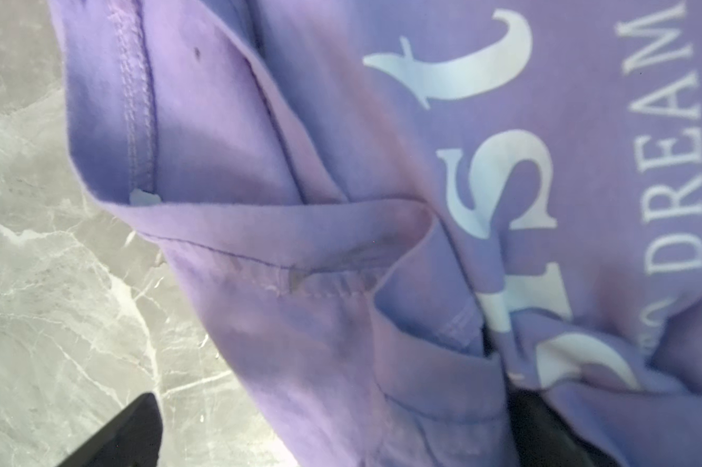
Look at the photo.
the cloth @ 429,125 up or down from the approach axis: Up
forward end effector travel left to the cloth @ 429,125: 26 mm
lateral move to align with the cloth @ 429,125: Right 25 mm
